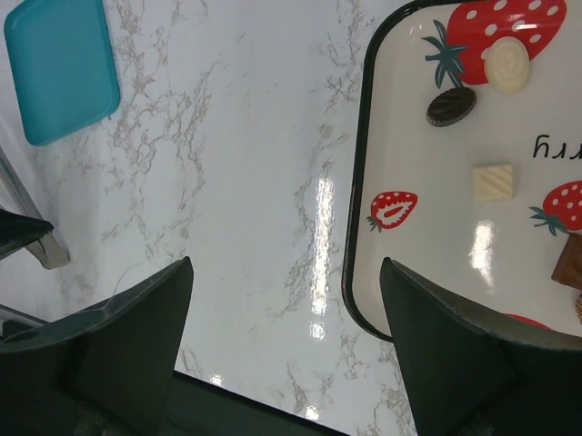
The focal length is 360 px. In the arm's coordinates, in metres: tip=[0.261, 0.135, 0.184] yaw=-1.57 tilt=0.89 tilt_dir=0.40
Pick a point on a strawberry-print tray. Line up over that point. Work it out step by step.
Strawberry-print tray: at (359, 182)
Spot straight below the gripper: (373, 231)
Error right in the image ≈ -0.010 m
Error up in the image ≈ 0.041 m
Image right, in the arm's axes = (cos(yaw), sin(yaw)) = (cos(-1.57), sin(-1.57)) = (0.001, -1.000)
Image up, in the arm's axes = (-sin(yaw), cos(yaw)) = (1.000, 0.001)
Move = error right × image right + error up × image up = -0.010 × (0.001, -1.000) + 0.041 × (1.000, 0.001) = (0.041, 0.010) m
Goal = tip + move = (0.261, 0.135) + (0.041, 0.010) = (0.302, 0.145) m
Length of the move = √(0.041² + 0.010²) = 0.042 m
Lined up before moving (within 0.02 m)? 0.042 ≥ 0.02, so no
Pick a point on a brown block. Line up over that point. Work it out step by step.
Brown block: at (568, 261)
Spot straight below the gripper: (373, 231)
Error right in the image ≈ 0.133 m
Error up in the image ≈ -0.015 m
Image right, in the arm's axes = (cos(yaw), sin(yaw)) = (cos(-1.57), sin(-1.57)) = (0.001, -1.000)
Image up, in the arm's axes = (-sin(yaw), cos(yaw)) = (1.000, 0.001)
Move = error right × image right + error up × image up = 0.133 × (0.001, -1.000) + (-0.015) × (1.000, 0.001) = (-0.015, -0.133) m
Goal = tip + move = (0.261, 0.135) + (-0.015, -0.133) = (0.246, 0.002) m
Length of the move = √((-0.015)² + (-0.133)²) = 0.134 m
Lined up before moving (within 0.02 m)? 0.134 ≥ 0.02, so no
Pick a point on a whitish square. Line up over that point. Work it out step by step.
Whitish square: at (492, 180)
Spot straight below the gripper: (373, 231)
Error right in the image ≈ 0.086 m
Error up in the image ≈ 0.040 m
Image right, in the arm's axes = (cos(yaw), sin(yaw)) = (cos(-1.57), sin(-1.57)) = (0.001, -1.000)
Image up, in the arm's axes = (-sin(yaw), cos(yaw)) = (1.000, 0.001)
Move = error right × image right + error up × image up = 0.086 × (0.001, -1.000) + 0.040 × (1.000, 0.001) = (0.040, -0.086) m
Goal = tip + move = (0.261, 0.135) + (0.040, -0.086) = (0.301, 0.049) m
Length of the move = √(0.040² + (-0.086)²) = 0.095 m
Lined up before moving (within 0.02 m)? 0.095 ≥ 0.02, so no
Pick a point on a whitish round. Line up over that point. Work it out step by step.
Whitish round: at (506, 64)
Spot straight below the gripper: (373, 231)
Error right in the image ≈ 0.093 m
Error up in the image ≈ 0.119 m
Image right, in the arm's axes = (cos(yaw), sin(yaw)) = (cos(-1.57), sin(-1.57)) = (0.001, -1.000)
Image up, in the arm's axes = (-sin(yaw), cos(yaw)) = (1.000, 0.001)
Move = error right × image right + error up × image up = 0.093 × (0.001, -1.000) + 0.119 × (1.000, 0.001) = (0.119, -0.093) m
Goal = tip + move = (0.261, 0.135) + (0.119, -0.093) = (0.380, 0.042) m
Length of the move = √(0.119² + (-0.093)²) = 0.151 m
Lined up before moving (within 0.02 m)? 0.151 ≥ 0.02, so no
